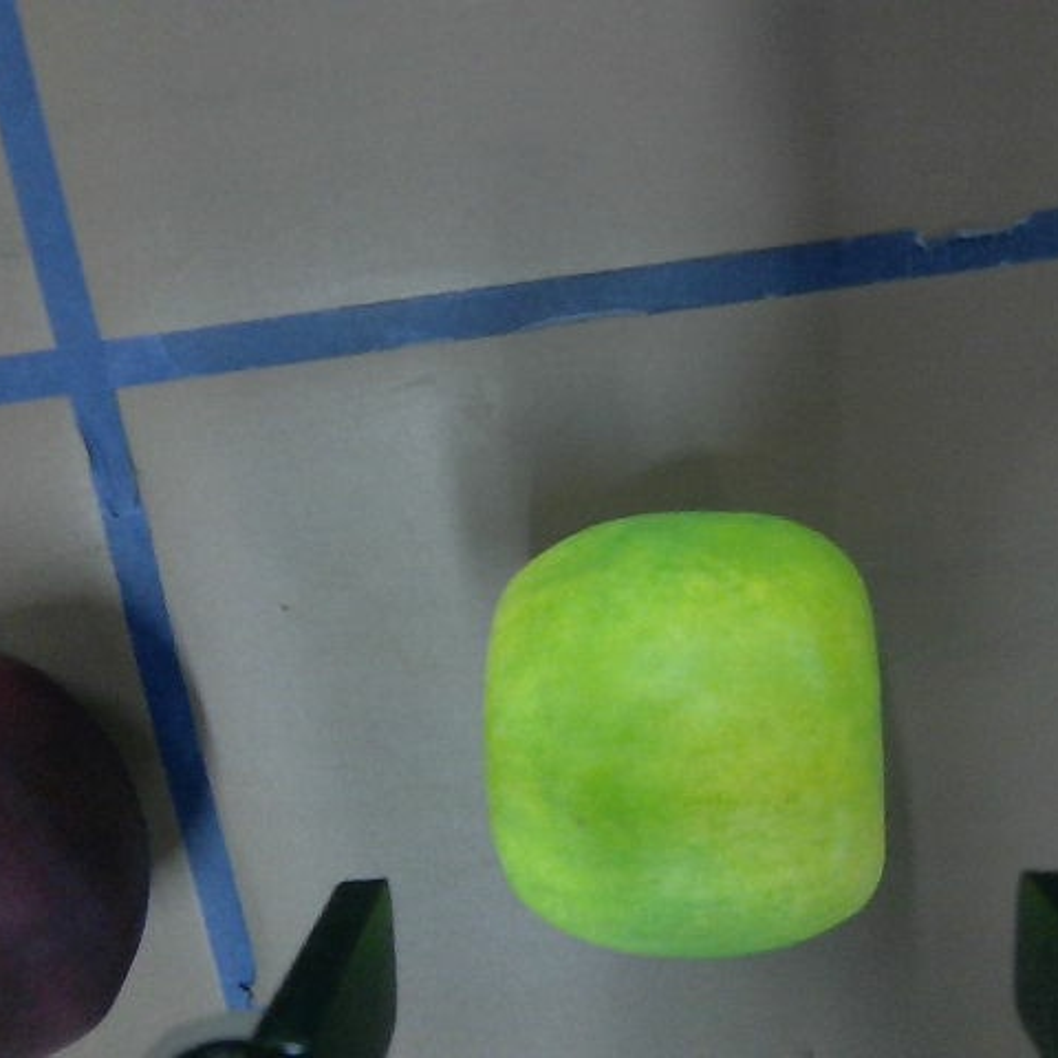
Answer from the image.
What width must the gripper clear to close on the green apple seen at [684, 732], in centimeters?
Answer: 6.7
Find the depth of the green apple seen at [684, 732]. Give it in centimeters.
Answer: 15.8
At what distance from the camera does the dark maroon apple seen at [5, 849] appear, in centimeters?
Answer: 18.9
